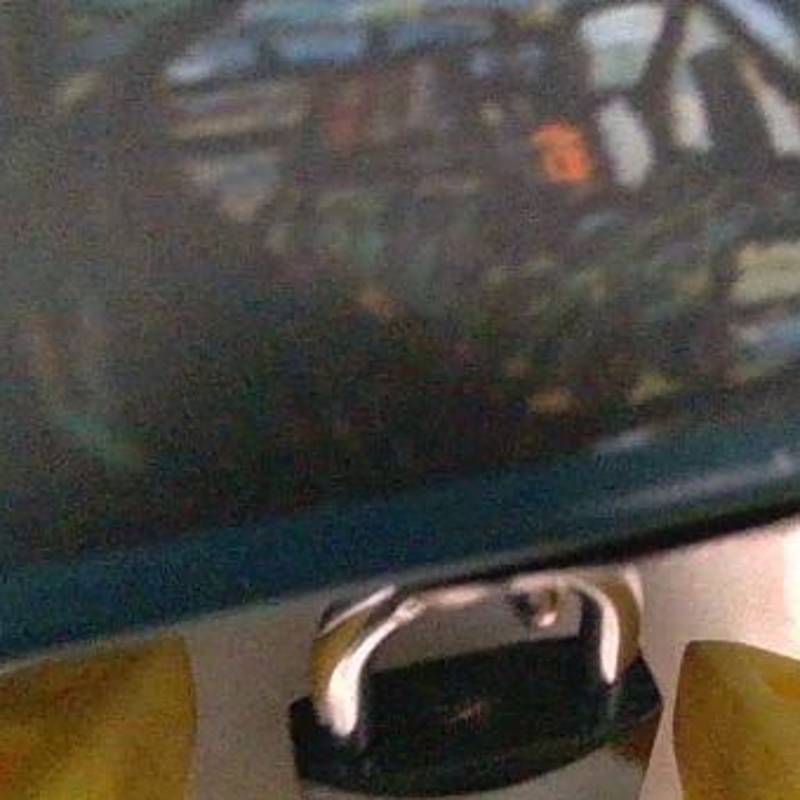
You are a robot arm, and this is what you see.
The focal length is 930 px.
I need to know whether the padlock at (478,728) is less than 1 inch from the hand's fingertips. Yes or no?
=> yes
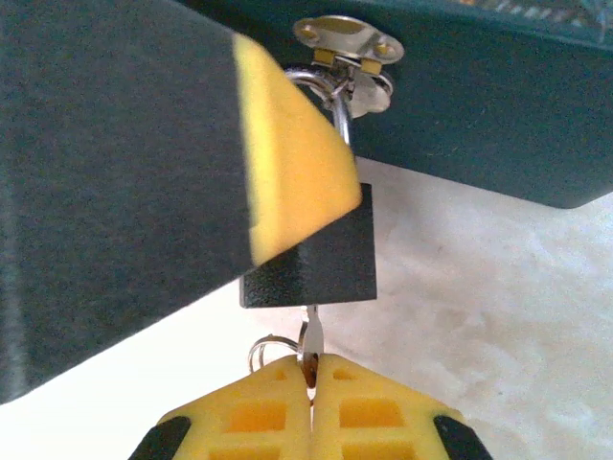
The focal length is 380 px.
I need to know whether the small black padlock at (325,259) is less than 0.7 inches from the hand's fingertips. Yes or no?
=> no
